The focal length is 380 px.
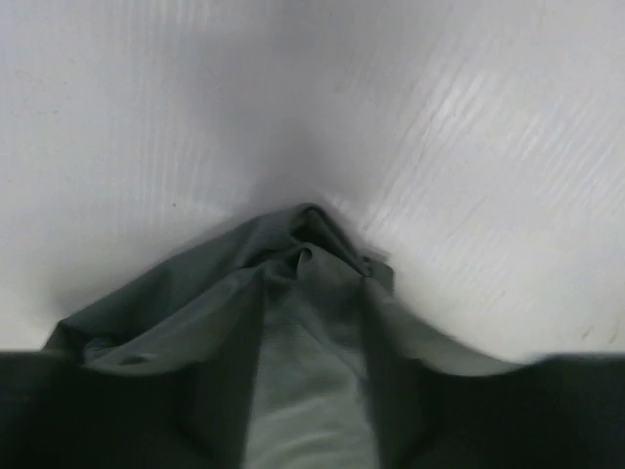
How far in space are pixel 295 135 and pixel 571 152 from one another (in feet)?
0.353

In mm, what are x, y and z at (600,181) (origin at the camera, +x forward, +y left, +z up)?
(154, -116, 24)

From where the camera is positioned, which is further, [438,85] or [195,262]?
[195,262]

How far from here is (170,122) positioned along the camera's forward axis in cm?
14.3

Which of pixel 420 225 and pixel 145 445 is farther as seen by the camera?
pixel 420 225

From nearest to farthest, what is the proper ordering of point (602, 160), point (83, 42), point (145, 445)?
point (145, 445), point (83, 42), point (602, 160)

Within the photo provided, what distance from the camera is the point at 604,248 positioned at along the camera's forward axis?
6.77 inches

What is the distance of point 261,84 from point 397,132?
5.3 cm

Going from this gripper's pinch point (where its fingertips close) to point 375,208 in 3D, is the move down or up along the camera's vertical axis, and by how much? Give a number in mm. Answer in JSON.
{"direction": "up", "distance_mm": 31}

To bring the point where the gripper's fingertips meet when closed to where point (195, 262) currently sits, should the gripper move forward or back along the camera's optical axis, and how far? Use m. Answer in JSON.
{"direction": "forward", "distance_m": 0.023}

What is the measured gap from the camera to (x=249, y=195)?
16.0 cm

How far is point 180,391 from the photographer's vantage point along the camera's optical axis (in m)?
0.072

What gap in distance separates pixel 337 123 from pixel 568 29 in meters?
0.081

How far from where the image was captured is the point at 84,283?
189 millimetres

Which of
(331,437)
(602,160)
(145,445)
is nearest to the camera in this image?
(145,445)

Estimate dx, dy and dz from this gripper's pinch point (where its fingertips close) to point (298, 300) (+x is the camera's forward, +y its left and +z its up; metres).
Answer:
(0.009, 0.005, -0.007)

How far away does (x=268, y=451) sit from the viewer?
222 millimetres

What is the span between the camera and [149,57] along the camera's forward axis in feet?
0.429

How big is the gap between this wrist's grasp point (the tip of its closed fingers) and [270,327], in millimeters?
34

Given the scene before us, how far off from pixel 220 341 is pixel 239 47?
0.096 m

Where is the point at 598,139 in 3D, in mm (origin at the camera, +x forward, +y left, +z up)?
(144, -108, 39)

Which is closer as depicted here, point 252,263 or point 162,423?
point 162,423

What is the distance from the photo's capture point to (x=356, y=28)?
12.5 centimetres

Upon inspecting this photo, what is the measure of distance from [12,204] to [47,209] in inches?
0.59

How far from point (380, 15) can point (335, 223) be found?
0.256ft

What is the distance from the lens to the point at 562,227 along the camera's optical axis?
6.54 inches

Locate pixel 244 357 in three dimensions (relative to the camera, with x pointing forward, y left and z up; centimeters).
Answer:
(13.1, 2.4, -4.0)
